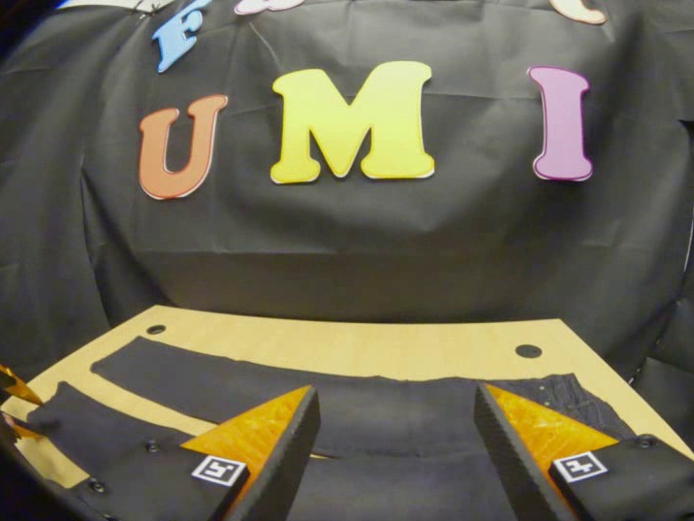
Q1. In this picture, how far from the camera is pixel <587, 322>?
A1. about 624 mm

Q2. depth from camera for pixel <393, 468>
A2. about 279 mm

Q3. Please estimate how far pixel <393, 468> lies from pixel <291, 365>.
A3. about 303 mm

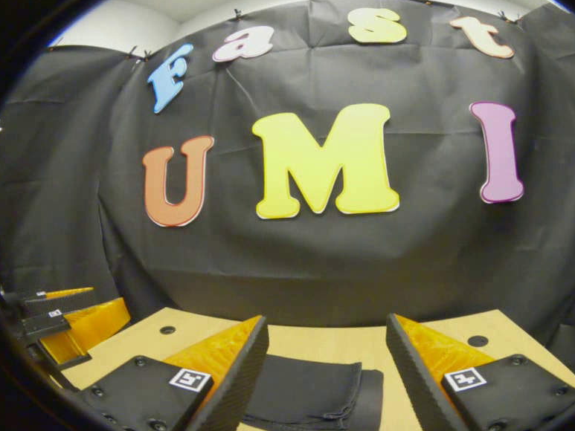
Q4. In this picture, how far from the camera is pixel <409, 208>?
A4. about 552 mm

Q5. depth from camera for pixel <413, 131>
A5. about 535 mm

Q6. Please estimate how far pixel <413, 131> lies from pixel <266, 218>.
A6. about 488 mm

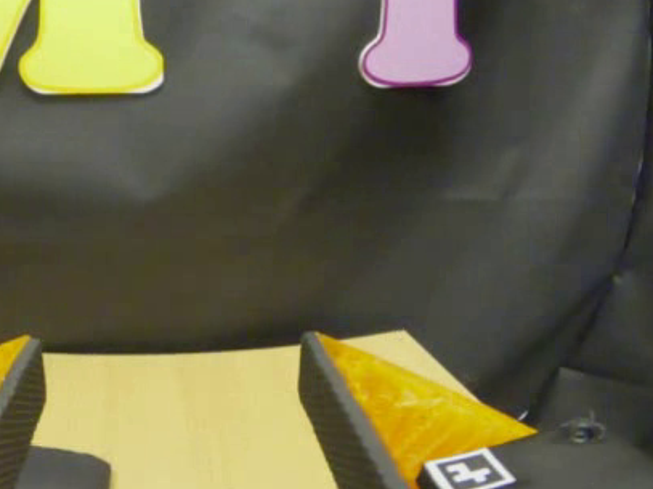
Q7. In this picture, how far from the camera is pixel <42, 483>?
A7. about 428 mm

Q8. depth from camera for pixel <175, 242>
A8. about 618 mm

Q9. Please estimate how far pixel <583, 335> lies from pixel <42, 483>.
A9. about 902 mm

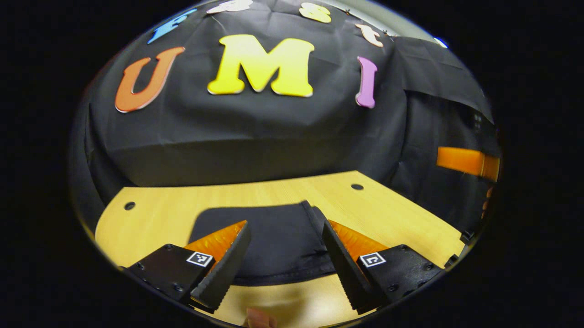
Q10. In this picture, how far from the camera is pixel <284, 166>?
A10. about 546 mm

Q11. depth from camera for pixel <319, 156>
A11. about 586 mm

Q12. Please estimate how far pixel <348, 172> lies from pixel <289, 152>.
A12. about 326 mm

